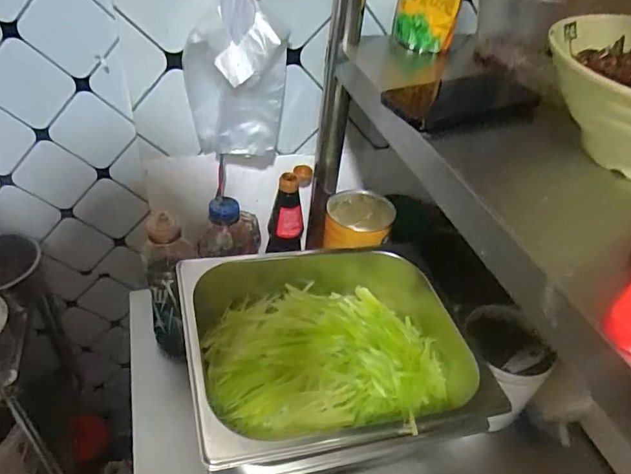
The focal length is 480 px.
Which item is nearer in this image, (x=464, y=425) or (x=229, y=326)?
(x=464, y=425)

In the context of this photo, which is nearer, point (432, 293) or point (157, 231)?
point (157, 231)

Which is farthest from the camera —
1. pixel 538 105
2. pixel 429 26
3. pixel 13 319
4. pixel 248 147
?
pixel 13 319

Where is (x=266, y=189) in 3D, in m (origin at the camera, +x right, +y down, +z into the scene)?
(-0.078, -0.072, 0.755)

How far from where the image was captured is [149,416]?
0.682 meters

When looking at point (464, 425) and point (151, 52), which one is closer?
point (464, 425)

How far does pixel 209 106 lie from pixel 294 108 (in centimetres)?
12.6

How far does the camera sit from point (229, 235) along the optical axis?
659 millimetres

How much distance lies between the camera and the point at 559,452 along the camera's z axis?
24.73 inches

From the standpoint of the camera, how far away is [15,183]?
2.534 ft

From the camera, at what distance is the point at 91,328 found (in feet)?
3.271

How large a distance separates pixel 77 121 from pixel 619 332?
753mm

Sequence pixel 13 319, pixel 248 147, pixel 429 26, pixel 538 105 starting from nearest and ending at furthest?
pixel 538 105, pixel 429 26, pixel 248 147, pixel 13 319

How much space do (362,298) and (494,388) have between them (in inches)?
7.84

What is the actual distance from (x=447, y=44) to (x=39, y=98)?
1.879 ft

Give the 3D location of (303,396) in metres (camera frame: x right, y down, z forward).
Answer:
(-0.014, 0.177, 0.523)

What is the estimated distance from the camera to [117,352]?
105.2 cm

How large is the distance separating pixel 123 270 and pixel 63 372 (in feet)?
0.985

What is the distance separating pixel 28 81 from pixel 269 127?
364mm

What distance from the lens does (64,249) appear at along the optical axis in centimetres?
87.5

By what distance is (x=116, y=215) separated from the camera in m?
0.874

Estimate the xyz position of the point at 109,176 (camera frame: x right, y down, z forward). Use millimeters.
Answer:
(-356, -102, 823)

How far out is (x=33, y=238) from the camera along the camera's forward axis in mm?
823
